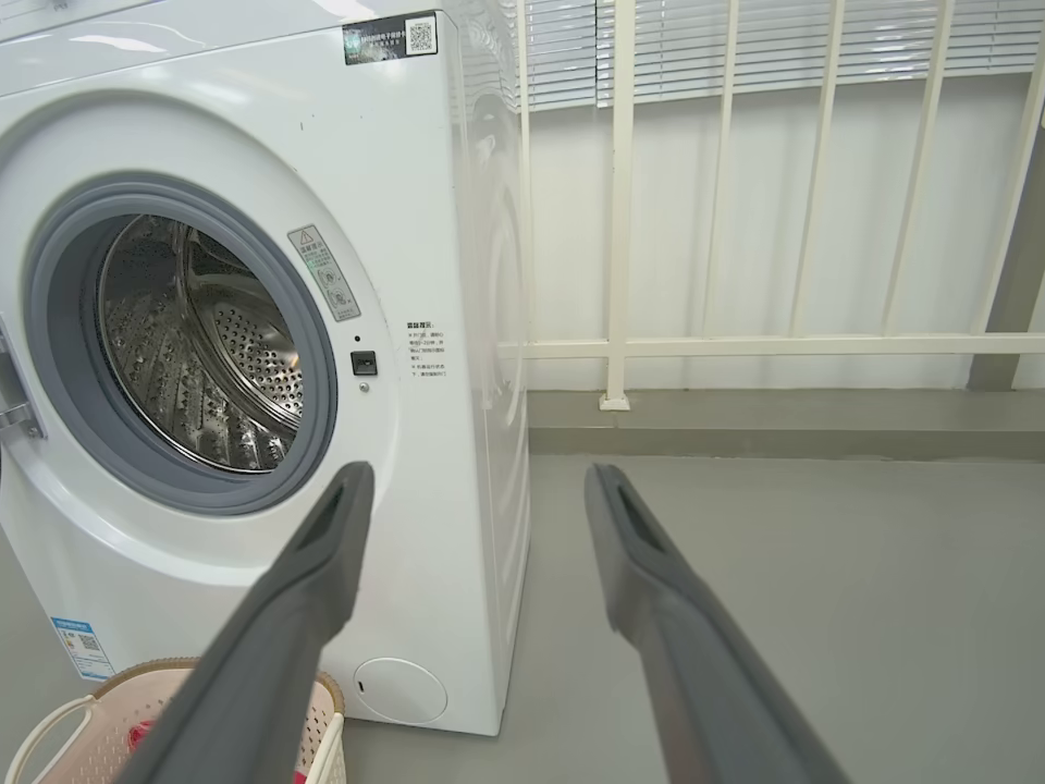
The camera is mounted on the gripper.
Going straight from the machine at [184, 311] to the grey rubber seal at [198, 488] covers 33 centimeters.
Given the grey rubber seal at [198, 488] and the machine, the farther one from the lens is the machine.
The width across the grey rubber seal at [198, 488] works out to 33 centimeters.
